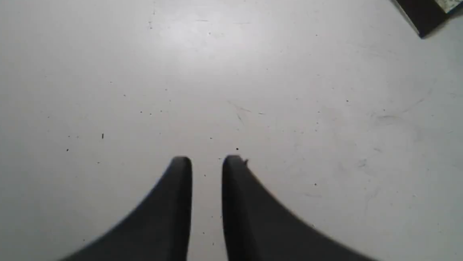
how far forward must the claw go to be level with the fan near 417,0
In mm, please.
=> Looks like 228 mm.
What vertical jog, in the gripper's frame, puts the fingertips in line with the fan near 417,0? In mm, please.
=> Approximately 38 mm up.
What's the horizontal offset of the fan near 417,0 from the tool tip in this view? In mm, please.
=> It comes to 193 mm right.
